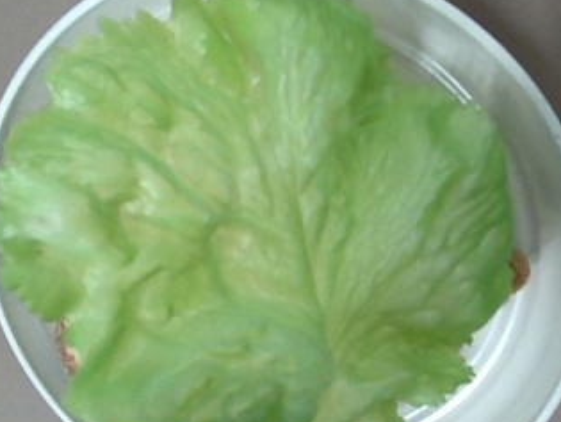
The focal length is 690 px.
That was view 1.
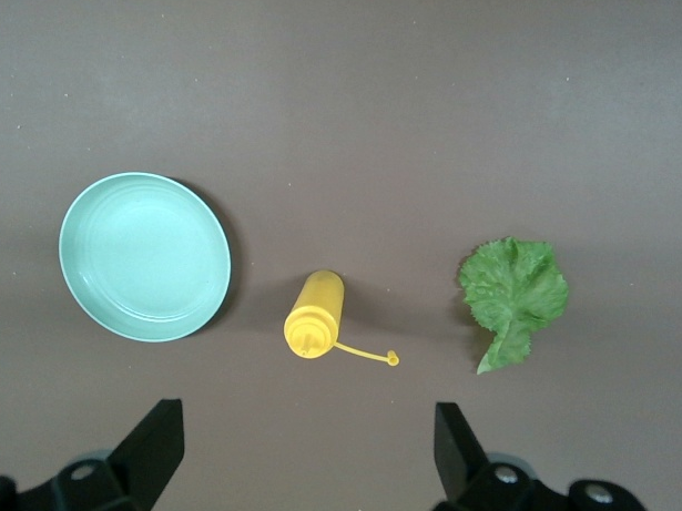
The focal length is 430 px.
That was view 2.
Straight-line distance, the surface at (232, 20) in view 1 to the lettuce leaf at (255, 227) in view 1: 1.7 inches.
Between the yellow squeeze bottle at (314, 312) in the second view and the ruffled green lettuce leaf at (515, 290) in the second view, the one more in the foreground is the yellow squeeze bottle.
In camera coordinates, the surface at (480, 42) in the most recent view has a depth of 17.4 inches.
